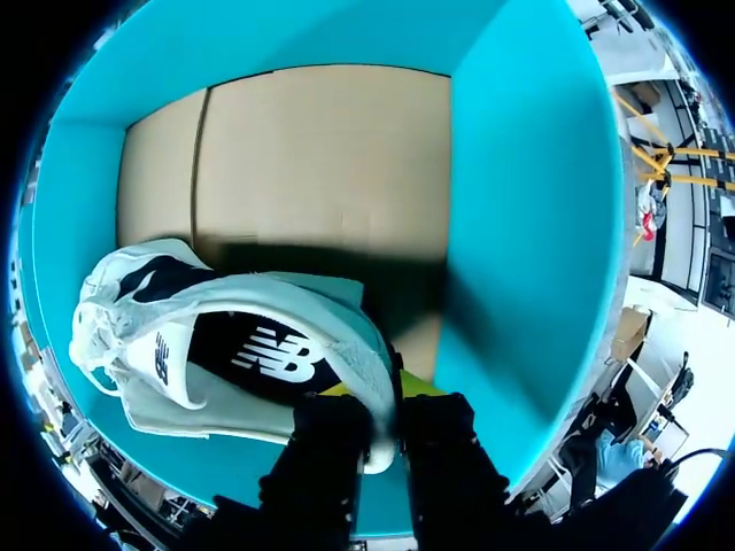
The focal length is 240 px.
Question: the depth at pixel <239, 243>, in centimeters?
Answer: Roughly 15.9 cm.

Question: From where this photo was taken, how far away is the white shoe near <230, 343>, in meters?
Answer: Roughly 0.115 m.

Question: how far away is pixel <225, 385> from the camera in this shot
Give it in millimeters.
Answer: Roughly 112 mm.

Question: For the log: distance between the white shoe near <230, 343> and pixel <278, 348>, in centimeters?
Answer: Roughly 3.1 cm.

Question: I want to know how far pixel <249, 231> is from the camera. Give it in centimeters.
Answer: Roughly 15.8 cm.

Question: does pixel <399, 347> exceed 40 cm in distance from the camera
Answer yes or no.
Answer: No.

